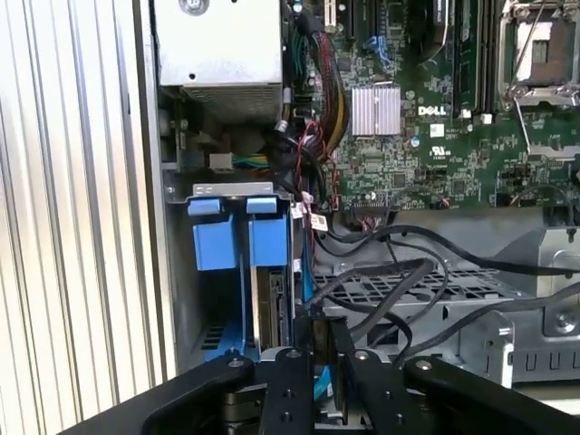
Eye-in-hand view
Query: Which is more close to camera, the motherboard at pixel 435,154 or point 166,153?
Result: Point 166,153
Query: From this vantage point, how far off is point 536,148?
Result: 12.3 in
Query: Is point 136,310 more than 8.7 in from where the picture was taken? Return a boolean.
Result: True
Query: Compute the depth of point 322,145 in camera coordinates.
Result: 10.7 in
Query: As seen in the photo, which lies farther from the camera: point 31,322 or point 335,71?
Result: Point 31,322
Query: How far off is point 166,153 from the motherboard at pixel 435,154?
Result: 9.7 in
